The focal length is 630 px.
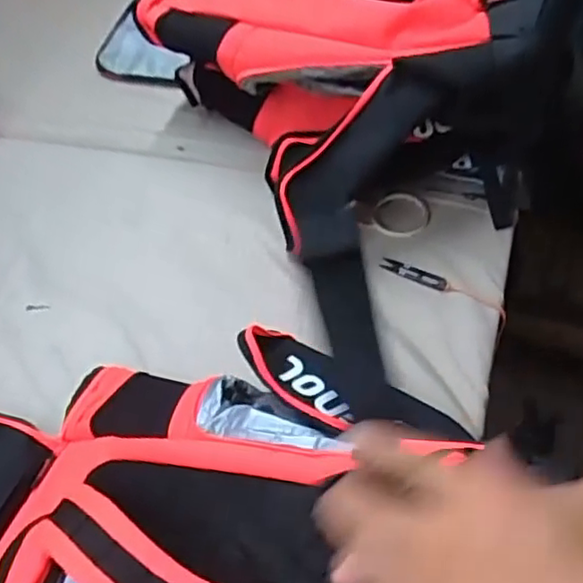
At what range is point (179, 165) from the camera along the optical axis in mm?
1039

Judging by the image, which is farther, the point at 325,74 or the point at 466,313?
the point at 325,74

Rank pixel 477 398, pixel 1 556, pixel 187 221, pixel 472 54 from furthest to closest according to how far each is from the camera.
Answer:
pixel 187 221 → pixel 472 54 → pixel 477 398 → pixel 1 556

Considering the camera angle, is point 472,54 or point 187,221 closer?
point 472,54

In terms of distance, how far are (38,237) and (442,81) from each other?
0.611m

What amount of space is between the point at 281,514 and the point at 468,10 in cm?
66.6

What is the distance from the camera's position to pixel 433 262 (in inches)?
33.89

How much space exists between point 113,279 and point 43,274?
0.100 meters

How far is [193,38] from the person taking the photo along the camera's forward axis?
100.4 cm

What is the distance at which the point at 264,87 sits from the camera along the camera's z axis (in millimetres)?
946

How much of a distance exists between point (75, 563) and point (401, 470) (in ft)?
1.193

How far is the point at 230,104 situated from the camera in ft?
3.459

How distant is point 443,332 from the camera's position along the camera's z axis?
0.796m

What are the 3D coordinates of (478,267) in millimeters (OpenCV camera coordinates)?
(260, -32, 853)

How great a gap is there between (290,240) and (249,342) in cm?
20.9

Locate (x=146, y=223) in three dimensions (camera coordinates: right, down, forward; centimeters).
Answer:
(-21.1, -9.4, 99.5)

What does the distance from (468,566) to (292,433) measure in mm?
383

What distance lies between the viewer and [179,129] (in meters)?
1.076

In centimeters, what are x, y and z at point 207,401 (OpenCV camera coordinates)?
(-8.8, 12.1, 68.0)

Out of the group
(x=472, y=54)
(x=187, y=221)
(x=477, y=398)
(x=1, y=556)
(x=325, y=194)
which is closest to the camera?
(x=1, y=556)

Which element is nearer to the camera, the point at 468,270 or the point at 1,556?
the point at 1,556

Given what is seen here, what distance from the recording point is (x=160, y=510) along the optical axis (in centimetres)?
64.1

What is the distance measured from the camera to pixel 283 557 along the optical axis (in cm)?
57.7
